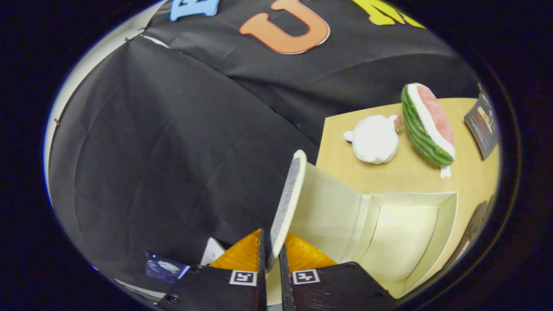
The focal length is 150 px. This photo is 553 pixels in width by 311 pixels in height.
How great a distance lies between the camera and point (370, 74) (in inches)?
18.00

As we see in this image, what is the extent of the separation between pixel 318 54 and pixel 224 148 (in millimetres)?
698

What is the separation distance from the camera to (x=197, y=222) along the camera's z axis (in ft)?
2.468

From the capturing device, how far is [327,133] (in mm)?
678

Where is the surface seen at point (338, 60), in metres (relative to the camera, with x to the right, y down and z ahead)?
(0.252, -0.450, 0.470)

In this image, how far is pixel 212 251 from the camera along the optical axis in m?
0.726

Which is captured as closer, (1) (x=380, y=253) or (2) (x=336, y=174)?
(1) (x=380, y=253)

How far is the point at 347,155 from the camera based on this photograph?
533 mm

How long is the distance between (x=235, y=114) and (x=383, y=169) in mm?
739

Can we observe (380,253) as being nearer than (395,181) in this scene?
Yes

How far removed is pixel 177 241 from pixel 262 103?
1.114m

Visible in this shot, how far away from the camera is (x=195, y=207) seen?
29.27 inches

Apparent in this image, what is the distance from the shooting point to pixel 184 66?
57.8cm

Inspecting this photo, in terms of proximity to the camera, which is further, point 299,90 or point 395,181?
point 299,90

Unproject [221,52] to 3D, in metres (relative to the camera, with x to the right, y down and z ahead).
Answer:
(-0.273, -0.608, 0.570)

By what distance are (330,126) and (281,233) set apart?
67.3 centimetres

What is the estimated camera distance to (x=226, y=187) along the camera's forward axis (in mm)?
825

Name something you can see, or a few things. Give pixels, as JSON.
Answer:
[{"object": "watermelon-slice plush", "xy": [427, 125]}, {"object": "light wood-grain table", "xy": [465, 178]}]
